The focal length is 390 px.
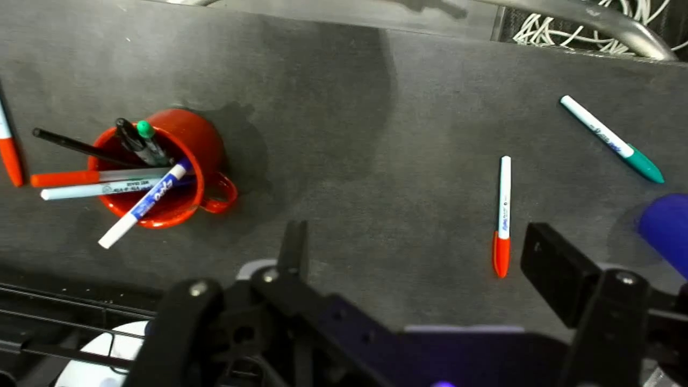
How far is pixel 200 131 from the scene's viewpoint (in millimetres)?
354

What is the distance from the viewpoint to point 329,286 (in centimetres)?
45.4

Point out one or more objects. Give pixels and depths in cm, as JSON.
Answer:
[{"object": "pale pen", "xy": [102, 190], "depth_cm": 31.3}, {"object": "red-orange mug", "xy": [207, 145], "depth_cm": 35.0}]

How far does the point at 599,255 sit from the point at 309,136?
0.344m

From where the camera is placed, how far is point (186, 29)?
34.8 centimetres

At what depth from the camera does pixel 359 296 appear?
0.459 meters

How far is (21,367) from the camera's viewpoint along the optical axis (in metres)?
0.326

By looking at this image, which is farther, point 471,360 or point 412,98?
point 412,98

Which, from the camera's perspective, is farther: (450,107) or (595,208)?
(595,208)

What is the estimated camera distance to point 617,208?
41.5cm

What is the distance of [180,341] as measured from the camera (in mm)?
87

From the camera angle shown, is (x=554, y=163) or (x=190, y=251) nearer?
(x=554, y=163)

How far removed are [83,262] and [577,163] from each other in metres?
0.540

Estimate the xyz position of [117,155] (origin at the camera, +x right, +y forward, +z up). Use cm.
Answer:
(-19.1, 33.2, 3.3)

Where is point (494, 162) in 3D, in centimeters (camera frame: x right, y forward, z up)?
(14.9, 39.5, 3.2)

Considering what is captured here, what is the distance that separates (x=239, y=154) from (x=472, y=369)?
0.346 m

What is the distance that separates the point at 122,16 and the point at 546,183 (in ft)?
1.409

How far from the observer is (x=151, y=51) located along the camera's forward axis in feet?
1.165
